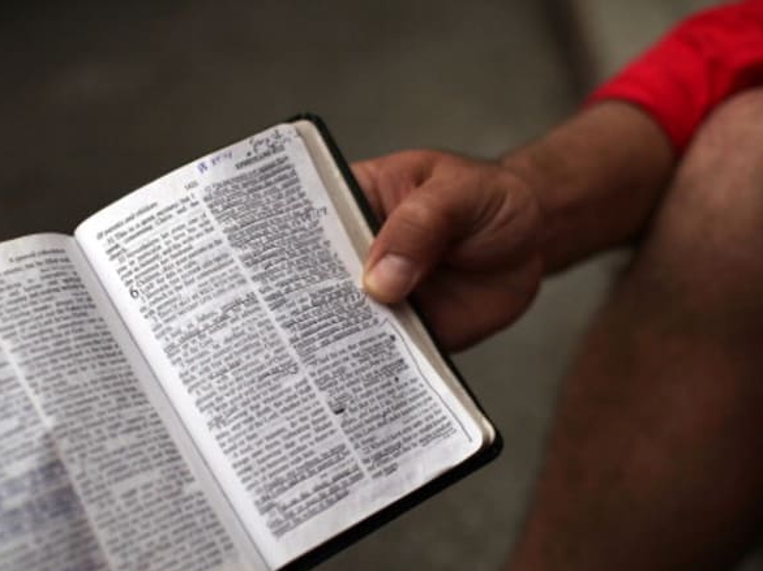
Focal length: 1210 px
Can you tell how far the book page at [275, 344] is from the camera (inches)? The camera is 16.9 in from the book page at [275, 344].
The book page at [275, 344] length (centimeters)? Probably 14.0 cm.
